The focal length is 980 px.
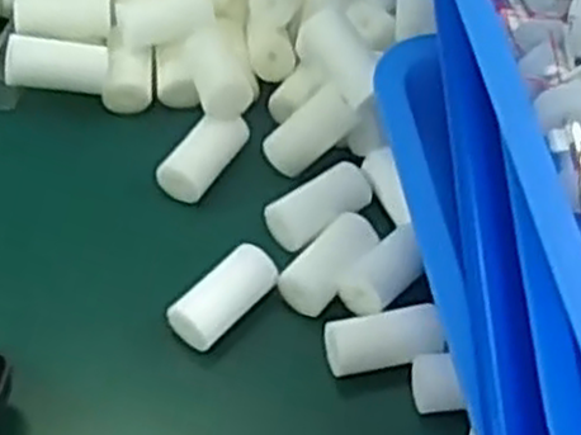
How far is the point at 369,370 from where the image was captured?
35.2cm

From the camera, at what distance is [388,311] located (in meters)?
0.357

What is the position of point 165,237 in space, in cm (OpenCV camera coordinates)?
(-5.0, 0.8, 39.2)

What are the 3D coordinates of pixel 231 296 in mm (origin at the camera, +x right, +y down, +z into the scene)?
(-22, 29, 357)

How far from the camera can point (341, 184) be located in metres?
0.394

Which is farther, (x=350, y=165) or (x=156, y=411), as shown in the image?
(x=350, y=165)

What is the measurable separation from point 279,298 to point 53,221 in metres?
0.098

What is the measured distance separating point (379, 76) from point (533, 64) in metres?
0.071

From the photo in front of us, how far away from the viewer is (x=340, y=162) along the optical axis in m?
0.400

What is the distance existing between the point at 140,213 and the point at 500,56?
0.162 metres

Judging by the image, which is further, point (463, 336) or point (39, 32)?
point (39, 32)

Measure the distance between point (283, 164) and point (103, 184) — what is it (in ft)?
0.246

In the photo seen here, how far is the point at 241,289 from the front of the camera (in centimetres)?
35.9

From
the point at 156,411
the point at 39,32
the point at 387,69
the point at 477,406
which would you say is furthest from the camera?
the point at 39,32

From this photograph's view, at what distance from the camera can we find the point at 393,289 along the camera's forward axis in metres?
0.367

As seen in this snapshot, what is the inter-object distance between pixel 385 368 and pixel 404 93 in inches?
4.12

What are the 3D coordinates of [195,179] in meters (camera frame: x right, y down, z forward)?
(-0.038, -0.015, 0.395)

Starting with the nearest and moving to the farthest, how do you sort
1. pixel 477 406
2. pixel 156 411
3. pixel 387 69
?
1. pixel 477 406
2. pixel 156 411
3. pixel 387 69

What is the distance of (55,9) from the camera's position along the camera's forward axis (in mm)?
426

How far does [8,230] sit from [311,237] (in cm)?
12.0

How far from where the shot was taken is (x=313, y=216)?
38.5 cm

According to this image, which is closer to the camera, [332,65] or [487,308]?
[487,308]

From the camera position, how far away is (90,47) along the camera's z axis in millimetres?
422
